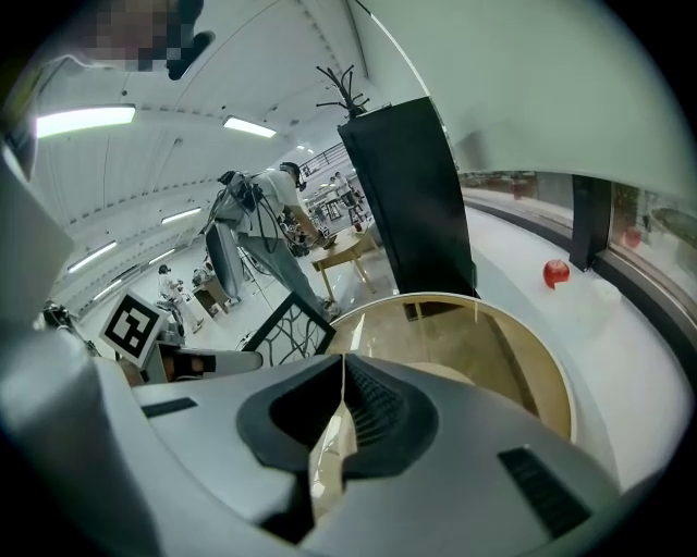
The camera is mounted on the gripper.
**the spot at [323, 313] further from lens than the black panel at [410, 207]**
Yes

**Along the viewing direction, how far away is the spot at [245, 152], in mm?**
2775 mm

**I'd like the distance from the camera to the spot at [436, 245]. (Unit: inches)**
27.5 in

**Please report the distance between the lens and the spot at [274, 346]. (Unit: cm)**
22.9 cm

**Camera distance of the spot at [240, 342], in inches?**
63.6 in

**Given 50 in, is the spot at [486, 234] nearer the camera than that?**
Yes

